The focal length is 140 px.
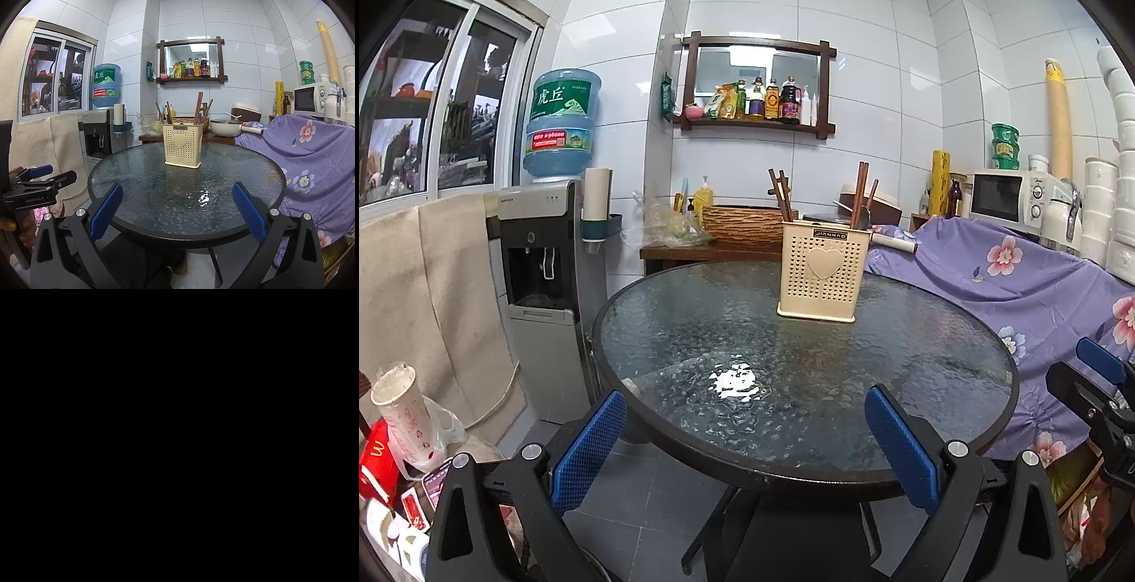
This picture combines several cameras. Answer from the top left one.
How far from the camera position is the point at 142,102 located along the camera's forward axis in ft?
3.914

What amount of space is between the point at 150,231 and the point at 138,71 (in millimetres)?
1227

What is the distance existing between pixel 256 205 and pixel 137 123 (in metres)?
1.209

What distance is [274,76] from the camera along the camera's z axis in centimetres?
111.1

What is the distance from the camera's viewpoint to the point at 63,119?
0.810m

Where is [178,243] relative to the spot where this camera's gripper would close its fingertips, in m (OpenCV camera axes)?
(0.001, 0.131, 0.058)

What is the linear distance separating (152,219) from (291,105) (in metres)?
1.336

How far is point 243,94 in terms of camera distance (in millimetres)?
1273

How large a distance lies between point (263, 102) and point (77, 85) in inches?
76.19

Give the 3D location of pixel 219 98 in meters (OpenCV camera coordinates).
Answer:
(0.449, -0.486, 1.347)

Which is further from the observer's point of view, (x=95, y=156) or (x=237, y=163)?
(x=95, y=156)

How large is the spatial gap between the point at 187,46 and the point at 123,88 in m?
0.873

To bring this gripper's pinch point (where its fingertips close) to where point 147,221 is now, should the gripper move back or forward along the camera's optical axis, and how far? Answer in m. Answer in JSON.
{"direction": "forward", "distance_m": 0.107}

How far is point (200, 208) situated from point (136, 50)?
1348 millimetres

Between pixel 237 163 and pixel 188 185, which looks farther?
pixel 237 163

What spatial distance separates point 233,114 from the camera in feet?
3.867

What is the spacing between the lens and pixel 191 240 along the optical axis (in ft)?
0.613

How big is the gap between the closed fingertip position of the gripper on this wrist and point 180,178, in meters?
0.298

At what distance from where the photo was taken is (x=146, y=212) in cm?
26.2

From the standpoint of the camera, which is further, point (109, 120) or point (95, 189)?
point (109, 120)

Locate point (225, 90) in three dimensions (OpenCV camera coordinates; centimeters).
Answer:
(51.3, -57.1, 131.0)

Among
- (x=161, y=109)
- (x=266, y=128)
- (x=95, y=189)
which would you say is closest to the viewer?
(x=95, y=189)

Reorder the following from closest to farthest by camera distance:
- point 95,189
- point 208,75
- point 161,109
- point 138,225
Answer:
point 138,225
point 95,189
point 208,75
point 161,109

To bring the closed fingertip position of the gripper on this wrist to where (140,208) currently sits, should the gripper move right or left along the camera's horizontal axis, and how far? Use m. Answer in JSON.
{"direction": "left", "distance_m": 0.083}

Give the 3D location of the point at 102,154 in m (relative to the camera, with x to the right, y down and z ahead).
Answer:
(-0.655, 0.094, 1.073)

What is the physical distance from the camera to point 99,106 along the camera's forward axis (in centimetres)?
102.4

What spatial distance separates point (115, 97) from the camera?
1.071 m
